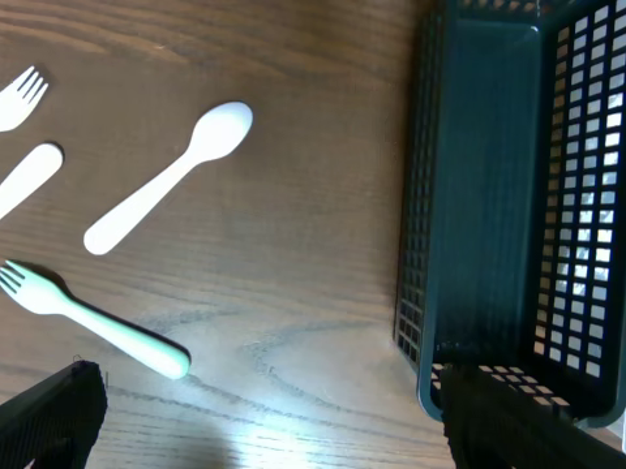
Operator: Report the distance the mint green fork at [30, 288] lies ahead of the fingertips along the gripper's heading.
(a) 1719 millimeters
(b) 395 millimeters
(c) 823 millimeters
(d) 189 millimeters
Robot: d
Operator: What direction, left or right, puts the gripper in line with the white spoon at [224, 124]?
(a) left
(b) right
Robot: a
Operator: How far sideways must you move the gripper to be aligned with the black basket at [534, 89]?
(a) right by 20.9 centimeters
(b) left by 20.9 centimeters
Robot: a
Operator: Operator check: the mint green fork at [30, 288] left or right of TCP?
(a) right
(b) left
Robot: b
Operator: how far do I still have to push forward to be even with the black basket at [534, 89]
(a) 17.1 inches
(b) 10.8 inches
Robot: b
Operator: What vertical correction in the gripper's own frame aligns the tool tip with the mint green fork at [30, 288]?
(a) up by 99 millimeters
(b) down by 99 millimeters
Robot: b
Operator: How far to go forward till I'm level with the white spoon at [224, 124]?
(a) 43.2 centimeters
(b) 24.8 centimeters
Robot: b
